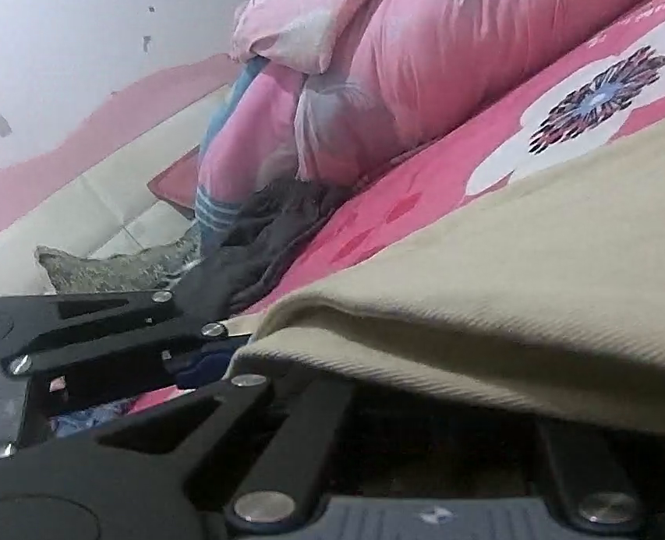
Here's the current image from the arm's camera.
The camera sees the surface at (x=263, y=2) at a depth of 89.1 cm.
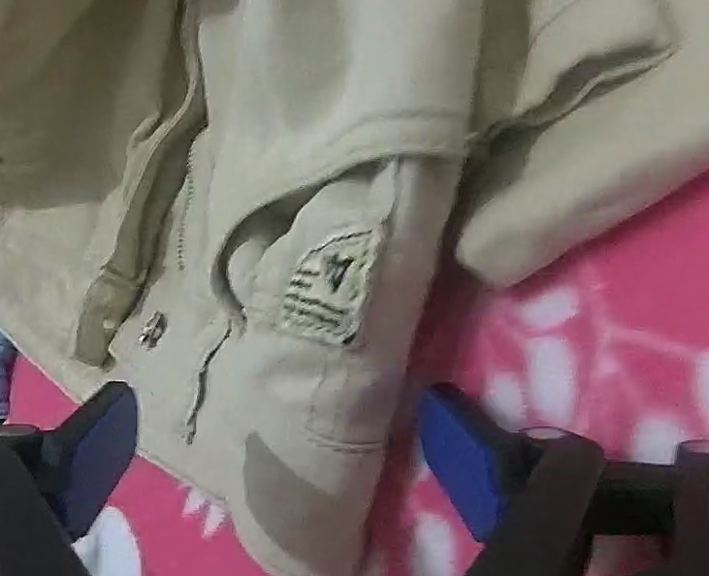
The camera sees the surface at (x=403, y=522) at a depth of 16.7 cm.
